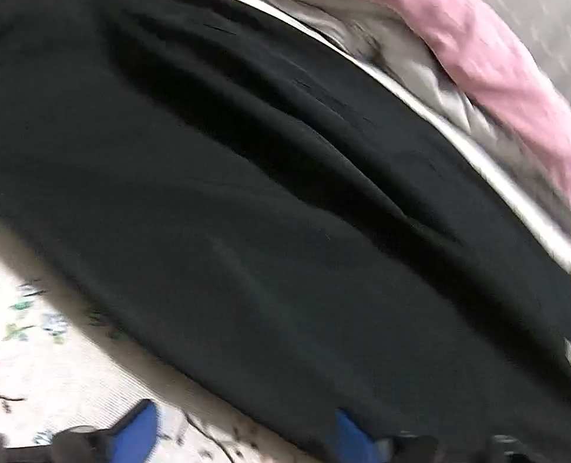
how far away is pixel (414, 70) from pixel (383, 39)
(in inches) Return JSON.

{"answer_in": 2.6}

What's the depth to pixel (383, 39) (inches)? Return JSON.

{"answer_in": 24.8}

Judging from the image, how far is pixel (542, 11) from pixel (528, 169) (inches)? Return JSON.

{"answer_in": 77.5}

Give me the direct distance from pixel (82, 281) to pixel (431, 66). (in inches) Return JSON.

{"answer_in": 25.1}

